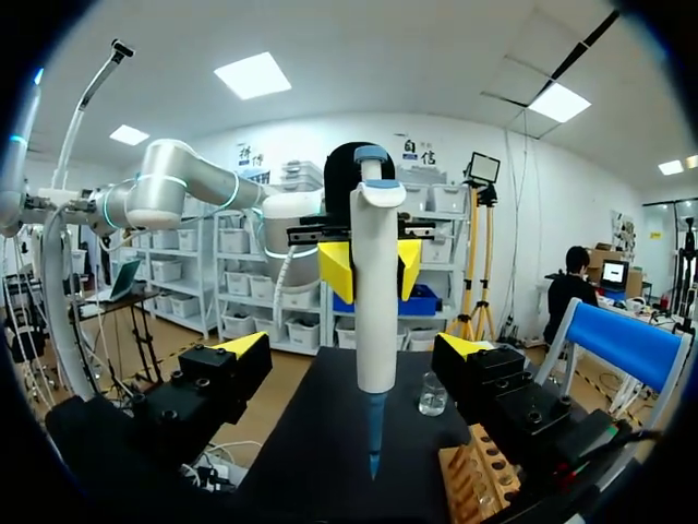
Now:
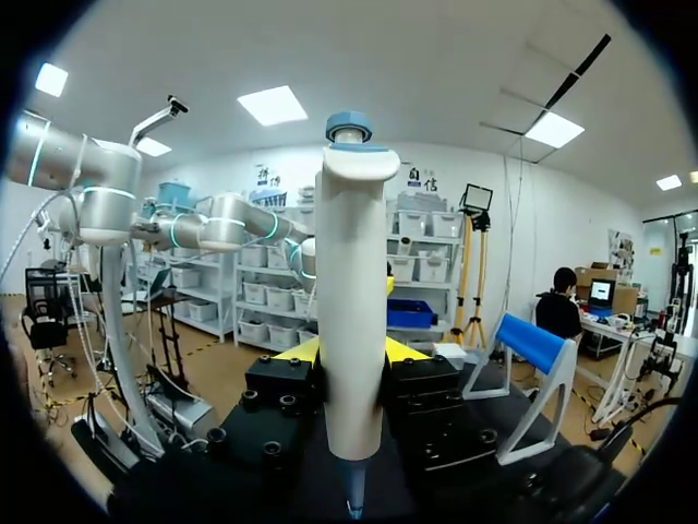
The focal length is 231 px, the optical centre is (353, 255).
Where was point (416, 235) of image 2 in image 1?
[416, 210]
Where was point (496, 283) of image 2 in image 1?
[502, 263]
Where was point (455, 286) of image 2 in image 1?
[460, 267]
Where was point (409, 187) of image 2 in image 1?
[405, 160]
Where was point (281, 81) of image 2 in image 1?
[262, 48]
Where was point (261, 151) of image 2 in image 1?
[243, 129]
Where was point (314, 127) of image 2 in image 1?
[301, 100]
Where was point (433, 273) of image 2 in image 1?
[437, 253]
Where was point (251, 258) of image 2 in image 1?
[231, 244]
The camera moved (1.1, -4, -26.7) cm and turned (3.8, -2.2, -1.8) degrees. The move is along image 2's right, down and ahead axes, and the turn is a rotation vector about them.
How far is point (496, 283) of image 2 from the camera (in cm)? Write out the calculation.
Same point in image 1: (502, 263)
Lens distortion: too large to triangulate
Depth ≈ 237.2 cm
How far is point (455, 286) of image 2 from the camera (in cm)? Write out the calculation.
Same point in image 1: (460, 267)
Lens distortion: too large to triangulate
Depth ≈ 199.3 cm
